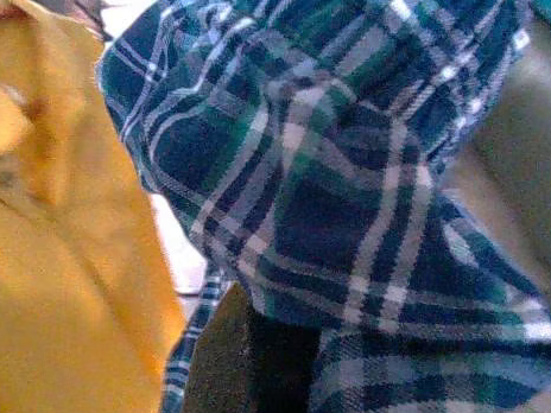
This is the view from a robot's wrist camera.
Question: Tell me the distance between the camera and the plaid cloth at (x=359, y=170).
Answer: Somewhere near 6.3 cm.

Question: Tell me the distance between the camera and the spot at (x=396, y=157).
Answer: Somewhere near 6.4 cm.

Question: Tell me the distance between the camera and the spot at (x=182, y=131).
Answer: Somewhere near 7.3 cm.

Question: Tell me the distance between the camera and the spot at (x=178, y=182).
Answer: Somewhere near 7.1 cm.

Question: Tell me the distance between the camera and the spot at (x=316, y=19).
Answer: Somewhere near 7.3 cm.

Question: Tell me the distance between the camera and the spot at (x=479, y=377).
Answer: Somewhere near 5.8 cm.

